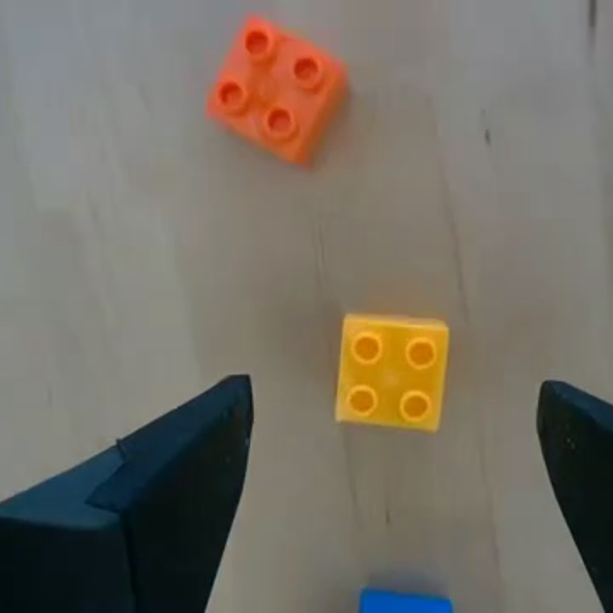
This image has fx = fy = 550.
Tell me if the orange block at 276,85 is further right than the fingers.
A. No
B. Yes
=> A
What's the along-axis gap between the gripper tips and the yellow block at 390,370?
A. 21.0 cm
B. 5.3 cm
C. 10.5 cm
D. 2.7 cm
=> B
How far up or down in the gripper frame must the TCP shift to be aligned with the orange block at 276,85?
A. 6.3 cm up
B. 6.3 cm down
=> A
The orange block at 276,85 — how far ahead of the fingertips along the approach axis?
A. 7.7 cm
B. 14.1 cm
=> A
